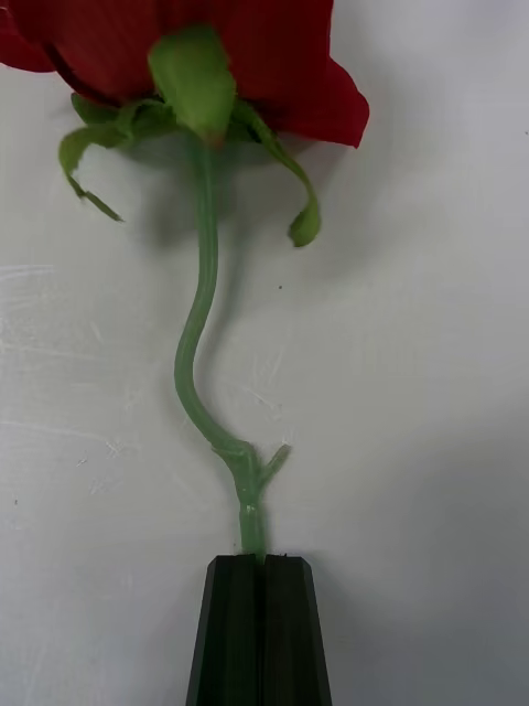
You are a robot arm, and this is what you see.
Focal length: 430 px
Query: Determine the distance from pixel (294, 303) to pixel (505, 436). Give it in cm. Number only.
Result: 6.2
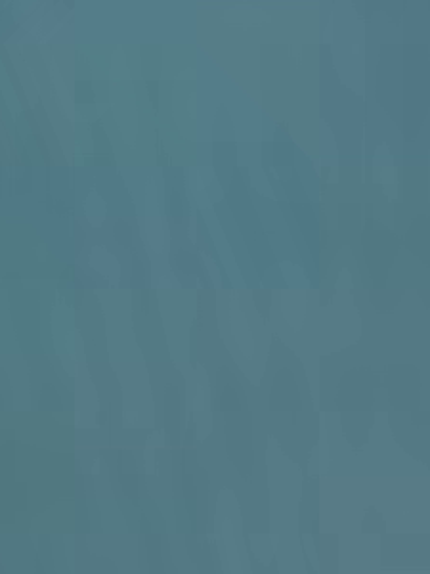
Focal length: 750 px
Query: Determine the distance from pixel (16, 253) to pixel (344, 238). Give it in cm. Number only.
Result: 4.1
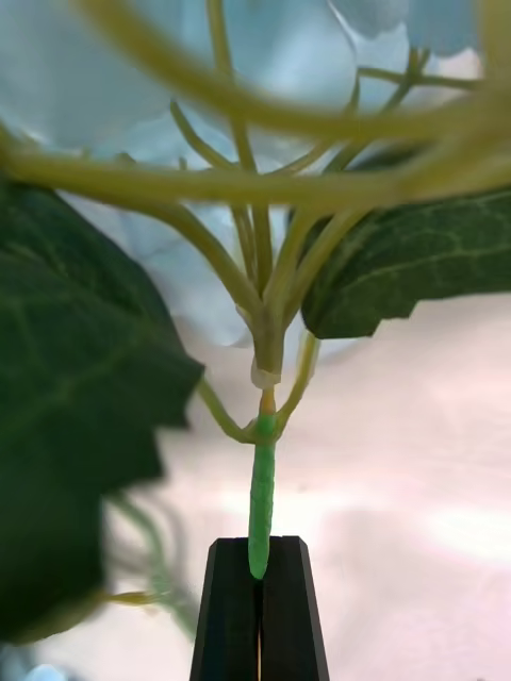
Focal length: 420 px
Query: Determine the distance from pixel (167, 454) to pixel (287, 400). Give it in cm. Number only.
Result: 4.6
